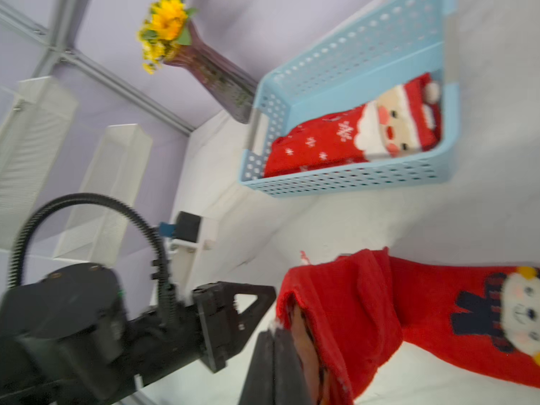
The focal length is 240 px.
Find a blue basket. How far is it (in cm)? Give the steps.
Position in the image: (399, 44)
Endpoints: (345, 27), (350, 190)
Size in the image = √((350 - 345)² + (190 - 27)²) = 163 px
True size ≈ 21.9 cm
Depth = focal length × true size / size in the image = 240 × 21.9 / 163 = 32.2 cm
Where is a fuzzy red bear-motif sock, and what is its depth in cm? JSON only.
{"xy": [518, 324], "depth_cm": 20.2}
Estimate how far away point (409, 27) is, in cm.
31.8
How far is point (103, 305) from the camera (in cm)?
16.9
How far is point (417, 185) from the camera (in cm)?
29.2
